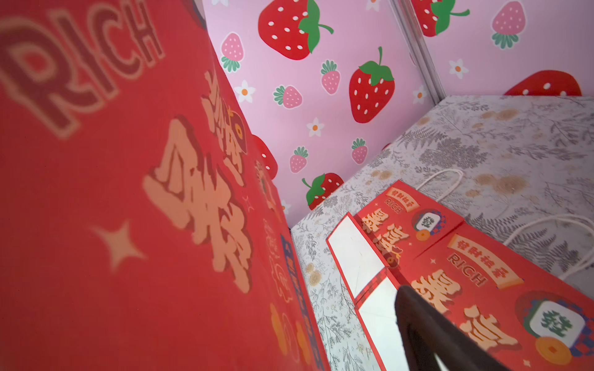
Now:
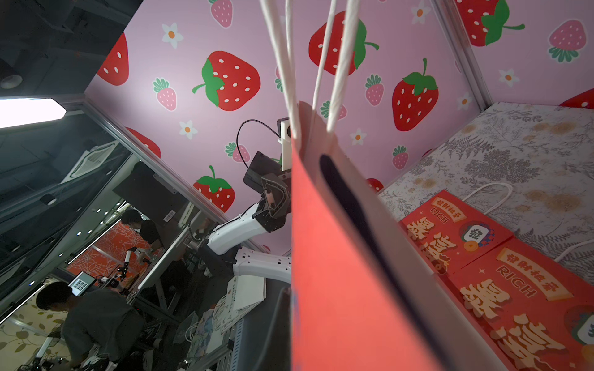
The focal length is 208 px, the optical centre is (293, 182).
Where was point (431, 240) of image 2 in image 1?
[385, 232]
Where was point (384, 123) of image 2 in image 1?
[341, 113]
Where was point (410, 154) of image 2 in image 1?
[369, 148]
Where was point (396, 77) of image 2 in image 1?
[352, 64]
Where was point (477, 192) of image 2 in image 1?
[430, 180]
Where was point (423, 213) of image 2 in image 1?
[378, 204]
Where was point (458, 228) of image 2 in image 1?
[410, 217]
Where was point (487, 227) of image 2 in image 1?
[439, 214]
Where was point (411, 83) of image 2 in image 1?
[367, 72]
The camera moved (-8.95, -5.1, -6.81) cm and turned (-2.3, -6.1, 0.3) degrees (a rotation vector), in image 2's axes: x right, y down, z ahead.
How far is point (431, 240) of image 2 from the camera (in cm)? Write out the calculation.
Same point in image 1: (385, 232)
Lens distortion: small
Corrected for the turn = (385, 232) rotated by (2.3, 6.1, -0.3) degrees = (412, 225)
Shift in x = 412 − 431 = -19 px
Pixels from centre = 412 − 293 = 119 px
Depth = (focal length × move right − pixels from centre × move ahead) ÷ shift = (208 × (-8.95) − 119 × (-6.81)) ÷ (-19) = (-1861.6 − (-810.39)) ÷ (-19) = -1051.21 ÷ (-19) = 55.3 cm
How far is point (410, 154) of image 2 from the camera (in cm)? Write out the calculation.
Same point in image 1: (369, 148)
Lens distortion: small
Corrected for the turn = (369, 148) rotated by (2.3, 6.1, -0.3) degrees = (396, 137)
Shift in y = 137 − 154 = -17 px
Pixels from centre = 137 − 182 = -45 px
Depth = (focal length × move down − pixels from centre × move ahead) ÷ shift = (208 × (-5.1) − (-45) × (-6.81)) ÷ (-17) = (-1060.8 − 306.45) ÷ (-17) = -1367.25 ÷ (-17) = 80.4 cm
